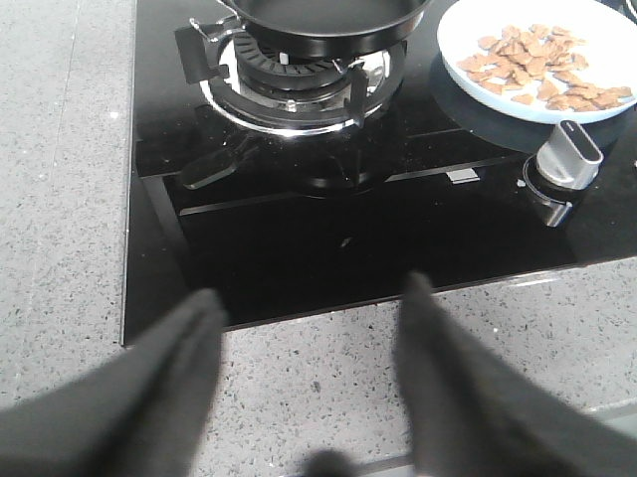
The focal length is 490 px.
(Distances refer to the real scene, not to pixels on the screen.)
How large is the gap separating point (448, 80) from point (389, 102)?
0.200 ft

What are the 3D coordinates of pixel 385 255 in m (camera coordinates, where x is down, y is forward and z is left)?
(0.026, 0.324, -0.044)

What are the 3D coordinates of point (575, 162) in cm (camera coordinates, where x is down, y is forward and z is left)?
(-3.6, 33.1, -17.2)

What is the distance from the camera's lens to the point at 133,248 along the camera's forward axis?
33.0cm

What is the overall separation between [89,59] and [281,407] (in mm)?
375

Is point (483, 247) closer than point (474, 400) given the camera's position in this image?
No

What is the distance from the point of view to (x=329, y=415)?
0.875ft

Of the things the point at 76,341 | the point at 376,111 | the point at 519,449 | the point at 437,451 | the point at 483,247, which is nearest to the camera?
the point at 519,449

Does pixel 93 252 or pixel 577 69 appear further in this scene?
pixel 577 69

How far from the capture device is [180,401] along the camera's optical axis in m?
0.09

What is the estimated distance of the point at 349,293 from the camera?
308 mm

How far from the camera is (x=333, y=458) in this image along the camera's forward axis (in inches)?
10.01

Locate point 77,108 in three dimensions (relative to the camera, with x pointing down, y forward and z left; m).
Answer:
(-0.092, 0.421, 0.207)

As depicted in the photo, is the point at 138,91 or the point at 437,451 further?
the point at 138,91

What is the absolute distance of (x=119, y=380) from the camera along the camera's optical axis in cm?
7.6

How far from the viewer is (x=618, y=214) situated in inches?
13.42

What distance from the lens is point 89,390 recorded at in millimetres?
72

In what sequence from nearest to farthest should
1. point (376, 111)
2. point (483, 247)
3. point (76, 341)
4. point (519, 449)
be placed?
1. point (519, 449)
2. point (76, 341)
3. point (483, 247)
4. point (376, 111)

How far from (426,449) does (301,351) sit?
0.20m

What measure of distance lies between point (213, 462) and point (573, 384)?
0.20 meters

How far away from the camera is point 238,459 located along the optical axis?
25.4 cm

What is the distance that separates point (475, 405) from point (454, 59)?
404 millimetres

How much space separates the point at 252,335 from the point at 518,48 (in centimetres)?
34.4
